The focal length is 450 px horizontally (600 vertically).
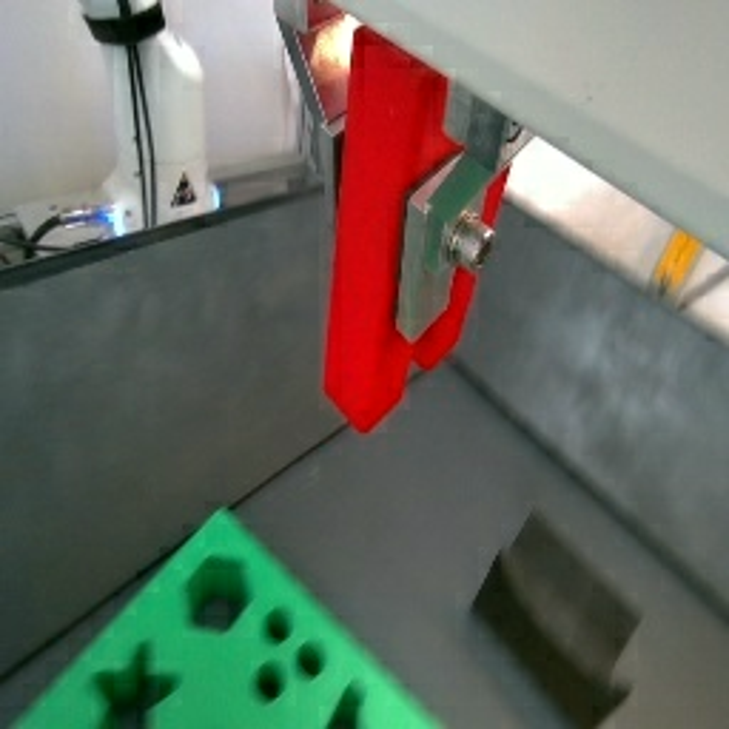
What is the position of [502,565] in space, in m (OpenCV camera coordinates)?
(0.128, 0.130, 0.389)

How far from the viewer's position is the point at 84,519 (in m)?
0.370

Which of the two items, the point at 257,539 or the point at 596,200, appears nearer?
the point at 257,539

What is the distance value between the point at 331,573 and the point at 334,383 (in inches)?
12.01

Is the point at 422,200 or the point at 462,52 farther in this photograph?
the point at 422,200

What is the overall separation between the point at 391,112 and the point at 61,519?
0.385 m

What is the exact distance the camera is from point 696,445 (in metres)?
0.519

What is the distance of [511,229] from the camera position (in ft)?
2.176

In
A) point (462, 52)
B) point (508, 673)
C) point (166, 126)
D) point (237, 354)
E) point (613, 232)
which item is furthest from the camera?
point (613, 232)

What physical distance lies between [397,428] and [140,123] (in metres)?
0.419

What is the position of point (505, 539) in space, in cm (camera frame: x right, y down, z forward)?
(16.5, 14.3, 49.2)

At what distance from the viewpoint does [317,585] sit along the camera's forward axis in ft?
1.382

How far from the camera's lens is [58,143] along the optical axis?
759 mm

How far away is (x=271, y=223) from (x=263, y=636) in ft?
1.042

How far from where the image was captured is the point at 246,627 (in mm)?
337

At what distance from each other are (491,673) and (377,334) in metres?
0.359

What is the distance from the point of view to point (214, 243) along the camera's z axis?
45.5 cm

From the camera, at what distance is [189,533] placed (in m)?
0.423

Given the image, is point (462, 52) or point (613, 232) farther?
point (613, 232)

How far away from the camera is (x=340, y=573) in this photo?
1.421 feet

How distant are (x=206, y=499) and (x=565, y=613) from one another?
366 millimetres

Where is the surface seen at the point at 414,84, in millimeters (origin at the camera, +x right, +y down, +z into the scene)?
(12, -45, 94)

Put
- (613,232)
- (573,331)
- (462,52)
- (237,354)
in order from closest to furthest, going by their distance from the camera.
(462,52) < (237,354) < (573,331) < (613,232)
